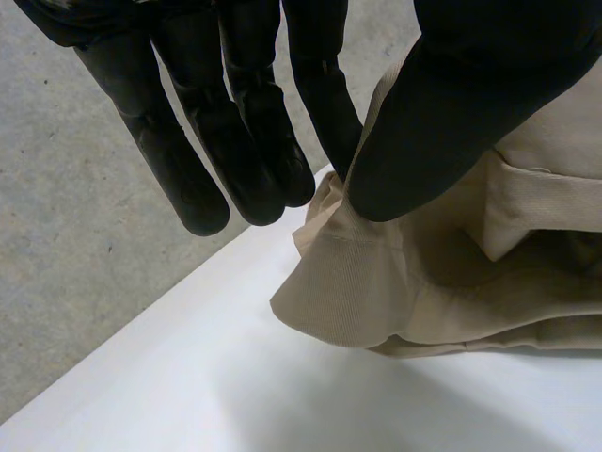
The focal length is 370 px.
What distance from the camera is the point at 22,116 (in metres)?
0.459

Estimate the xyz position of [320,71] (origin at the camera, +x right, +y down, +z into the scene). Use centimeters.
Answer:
(0.7, -6.2, 14.4)

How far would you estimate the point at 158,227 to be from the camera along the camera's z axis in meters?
0.541

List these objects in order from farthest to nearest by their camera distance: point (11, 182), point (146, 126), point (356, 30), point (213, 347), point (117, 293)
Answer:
point (356, 30), point (117, 293), point (11, 182), point (213, 347), point (146, 126)

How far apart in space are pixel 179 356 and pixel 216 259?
0.222 meters

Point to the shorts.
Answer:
(376,293)

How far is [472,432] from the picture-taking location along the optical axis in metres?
0.138

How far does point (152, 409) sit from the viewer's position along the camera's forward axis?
284 mm

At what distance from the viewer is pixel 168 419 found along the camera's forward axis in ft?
0.847

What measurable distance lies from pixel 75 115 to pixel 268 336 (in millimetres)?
415

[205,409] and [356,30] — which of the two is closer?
[205,409]

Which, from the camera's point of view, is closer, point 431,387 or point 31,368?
point 431,387

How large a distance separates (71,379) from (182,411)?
0.293m

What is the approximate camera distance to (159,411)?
274 mm

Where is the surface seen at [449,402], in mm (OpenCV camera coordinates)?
(62, 73, 155)

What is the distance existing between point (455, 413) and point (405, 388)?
0.090 ft

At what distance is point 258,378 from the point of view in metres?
0.242

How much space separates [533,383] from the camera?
0.143 m
